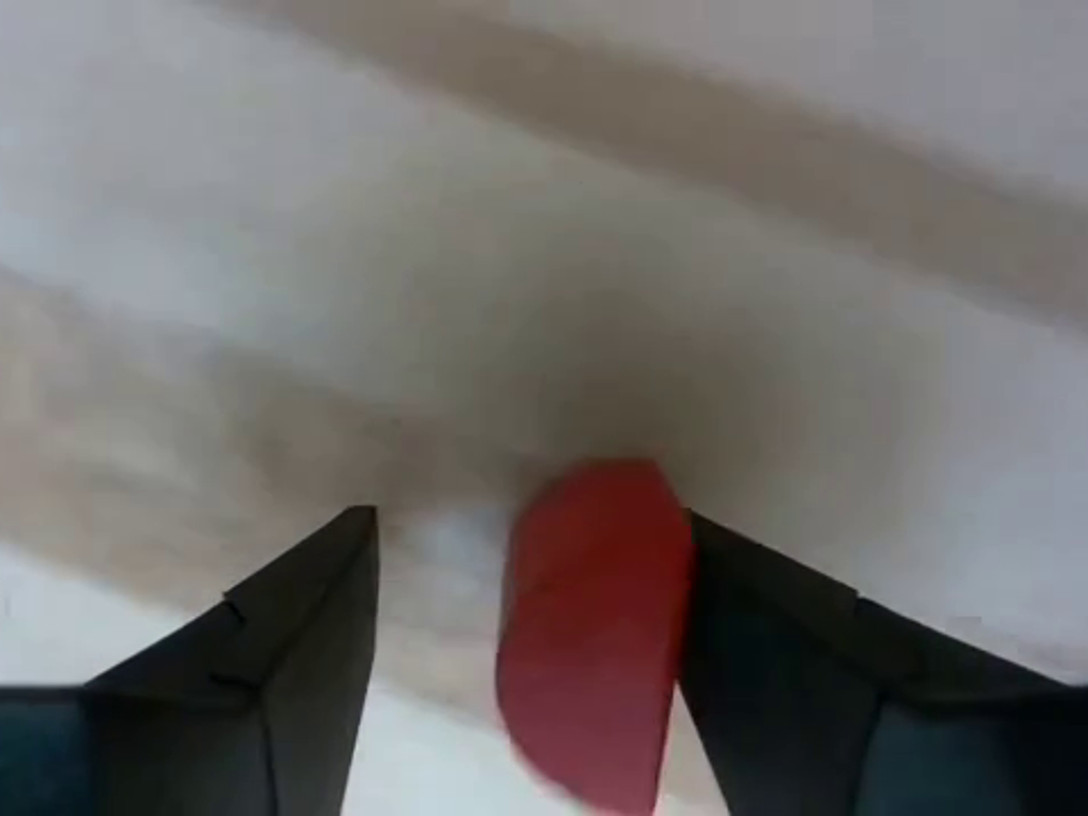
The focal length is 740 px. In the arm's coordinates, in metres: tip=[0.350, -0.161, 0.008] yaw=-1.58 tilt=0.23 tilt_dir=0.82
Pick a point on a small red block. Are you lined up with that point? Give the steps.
Small red block: pixel (595, 635)
Going straight down, the gripper lands at: (512, 542)
Error right in the picture ≈ 0.011 m
Error up in the picture ≈ -0.003 m
Picture right, in the arm's axes = (cos(yaw), sin(yaw)) = (cos(-1.58), sin(-1.58)) = (-0.009, -1.000)
Picture up, in the arm's axes = (-sin(yaw), cos(yaw)) = (1.000, -0.009)
Move = error right × picture right + error up × picture up = 0.011 × (-0.009, -1.000) + (-0.003) × (1.000, -0.009) = (-0.003, -0.011) m
Target = tip + move = (0.350, -0.161) + (-0.003, -0.011) = (0.347, -0.172) m
Length of the move = √((-0.003)² + (-0.011)²) = 0.011 m
Lined up (within 0.02 m)? 0.011 < 0.02, so yes
